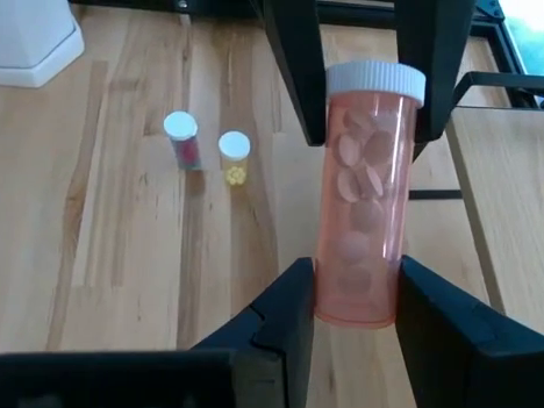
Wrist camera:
longest extent of the pink medicine bottle at pixel (362, 197)	7.0 centimeters
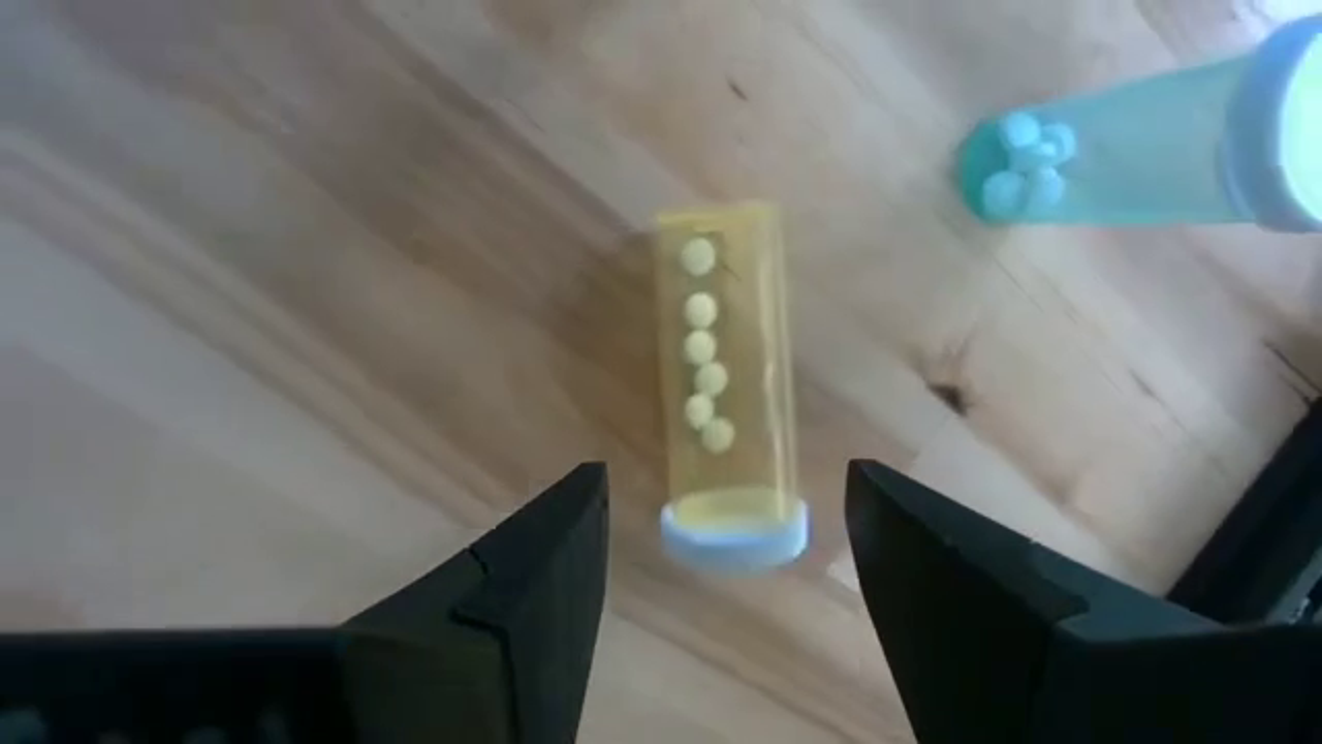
longest extent of the yellow bottle at pixel (728, 393)	7.0 centimeters
